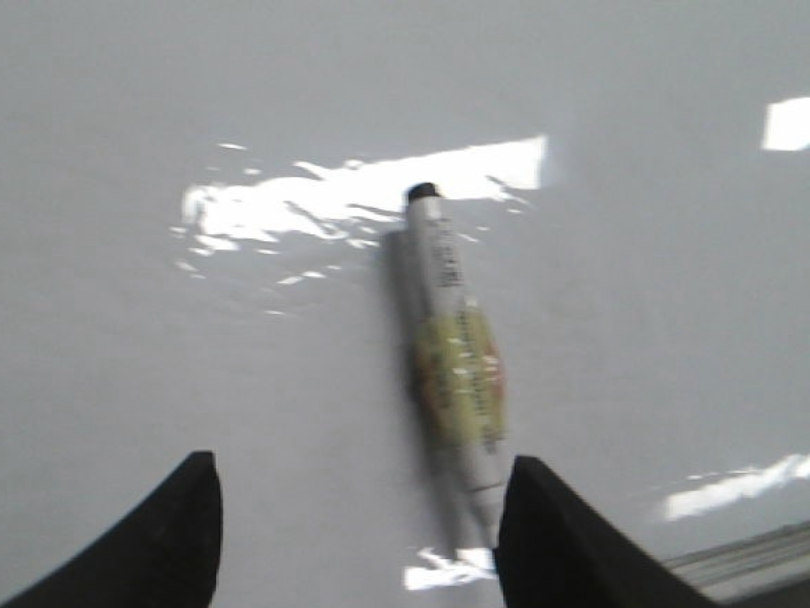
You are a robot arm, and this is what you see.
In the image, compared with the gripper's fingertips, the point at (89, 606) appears lower.
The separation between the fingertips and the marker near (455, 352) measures 0.122 metres.
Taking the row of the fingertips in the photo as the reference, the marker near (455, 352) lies above it.
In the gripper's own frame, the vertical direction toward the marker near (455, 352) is down.
